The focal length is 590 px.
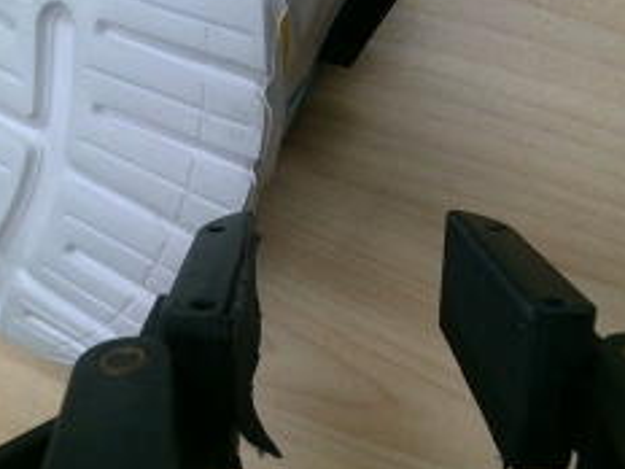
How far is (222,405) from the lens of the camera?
2.94 inches

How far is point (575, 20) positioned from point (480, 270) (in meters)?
0.130

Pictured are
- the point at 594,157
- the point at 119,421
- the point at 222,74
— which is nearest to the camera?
the point at 119,421

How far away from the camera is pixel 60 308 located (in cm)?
14.1

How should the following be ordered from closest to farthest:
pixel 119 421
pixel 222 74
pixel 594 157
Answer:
pixel 119 421 < pixel 222 74 < pixel 594 157

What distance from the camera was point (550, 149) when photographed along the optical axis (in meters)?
0.179

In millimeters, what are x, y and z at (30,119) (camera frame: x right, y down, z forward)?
(-60, -24, 122)

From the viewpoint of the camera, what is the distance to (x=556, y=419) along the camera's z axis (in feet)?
0.251

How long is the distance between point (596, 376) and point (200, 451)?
50 millimetres

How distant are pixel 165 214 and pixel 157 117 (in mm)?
20

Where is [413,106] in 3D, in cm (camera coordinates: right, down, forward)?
(3.2, -4.0, 18.4)

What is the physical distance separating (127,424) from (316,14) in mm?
89

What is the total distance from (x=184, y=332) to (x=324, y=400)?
0.380 ft

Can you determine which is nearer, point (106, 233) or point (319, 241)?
point (106, 233)

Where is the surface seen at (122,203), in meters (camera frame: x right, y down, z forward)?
(-0.040, -0.006, 0.121)

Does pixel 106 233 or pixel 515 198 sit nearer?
pixel 106 233

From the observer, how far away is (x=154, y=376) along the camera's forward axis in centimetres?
6.7

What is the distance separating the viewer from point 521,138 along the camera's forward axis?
0.592 ft

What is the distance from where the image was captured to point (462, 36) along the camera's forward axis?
184mm

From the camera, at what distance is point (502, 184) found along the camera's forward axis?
18.0 cm

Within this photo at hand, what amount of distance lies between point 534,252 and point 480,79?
11.0 cm

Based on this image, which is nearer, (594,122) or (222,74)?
(222,74)

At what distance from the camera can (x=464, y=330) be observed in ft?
0.315
